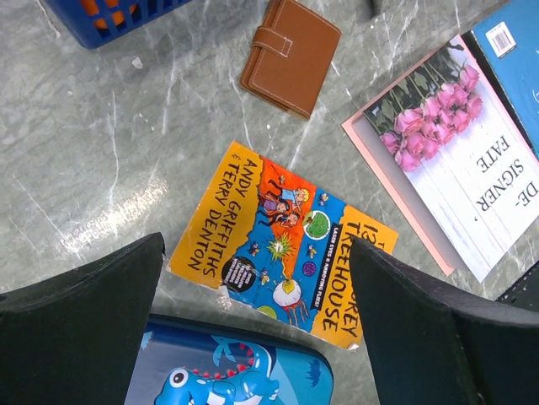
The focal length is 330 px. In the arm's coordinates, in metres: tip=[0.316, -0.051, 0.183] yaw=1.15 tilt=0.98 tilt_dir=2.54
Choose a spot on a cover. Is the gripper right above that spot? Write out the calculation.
Cover: at (268, 236)
Going straight down, the gripper lands at: (219, 236)
Offset right in the image ≈ 0.045 m
Offset up in the image ≈ -0.001 m
Image right, in the arm's axes = (cos(yaw), sin(yaw)) = (cos(1.15), sin(1.15)) = (0.408, 0.913)
Image up, in the arm's axes = (-sin(yaw), cos(yaw)) = (-0.913, 0.408)
Move = offset right * image right + offset up * image up = 0.045 * (0.408, 0.913) + (-0.001) * (-0.913, 0.408) = (0.019, 0.041) m
Target = tip + move = (0.316, -0.051) + (0.019, 0.041) = (0.335, -0.010) m
Length of the move = sqrt(0.019^2 + 0.041^2) = 0.045 m
Lined up (within 0.02 m)? 0.045 >= 0.02, so no
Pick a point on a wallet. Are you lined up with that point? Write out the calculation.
Wallet: at (295, 44)
Going straight down, the gripper lands at: (219, 236)
Offset right in the image ≈ 0.070 m
Offset up in the image ≈ 0.189 m
Image right, in the arm's axes = (cos(yaw), sin(yaw)) = (cos(1.15), sin(1.15)) = (0.408, 0.913)
Image up, in the arm's axes = (-sin(yaw), cos(yaw)) = (-0.913, 0.408)
Move = offset right * image right + offset up * image up = 0.070 * (0.408, 0.913) + 0.189 * (-0.913, 0.408) = (-0.144, 0.141) m
Target = tip + move = (0.316, -0.051) + (-0.144, 0.141) = (0.172, 0.090) m
Length of the move = sqrt((-0.144)^2 + 0.141^2) = 0.202 m
Lined up (within 0.02 m)? 0.202 >= 0.02, so no
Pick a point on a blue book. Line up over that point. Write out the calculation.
Blue book: at (508, 35)
Going straight down, the gripper lands at: (219, 236)
Offset right in the image ≈ 0.336 m
Offset up in the image ≈ 0.239 m
Image right, in the arm's axes = (cos(yaw), sin(yaw)) = (cos(1.15), sin(1.15)) = (0.408, 0.913)
Image up, in the arm's axes = (-sin(yaw), cos(yaw)) = (-0.913, 0.408)
Move = offset right * image right + offset up * image up = 0.336 * (0.408, 0.913) + 0.239 * (-0.913, 0.408) = (-0.081, 0.404) m
Target = tip + move = (0.316, -0.051) + (-0.081, 0.404) = (0.235, 0.353) m
Length of the move = sqrt((-0.081)^2 + 0.404^2) = 0.412 m
Already lined up (within 0.02 m)? 0.412 >= 0.02, so no
